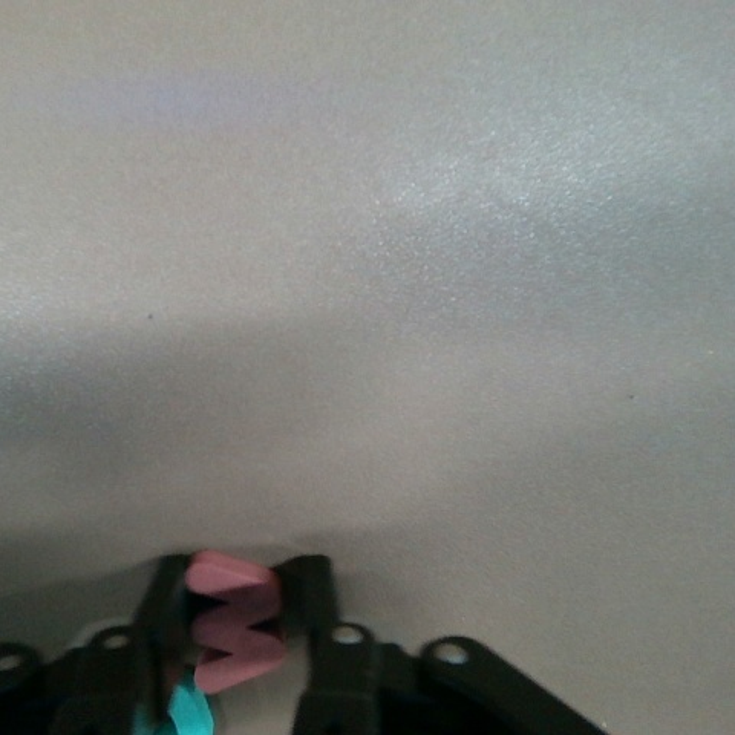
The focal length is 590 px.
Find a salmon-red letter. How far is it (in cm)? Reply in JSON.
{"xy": [231, 620], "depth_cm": 14.8}
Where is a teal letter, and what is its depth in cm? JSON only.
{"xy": [190, 712], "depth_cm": 15.2}
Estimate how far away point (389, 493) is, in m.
0.152
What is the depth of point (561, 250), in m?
0.144
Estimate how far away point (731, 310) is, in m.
0.145
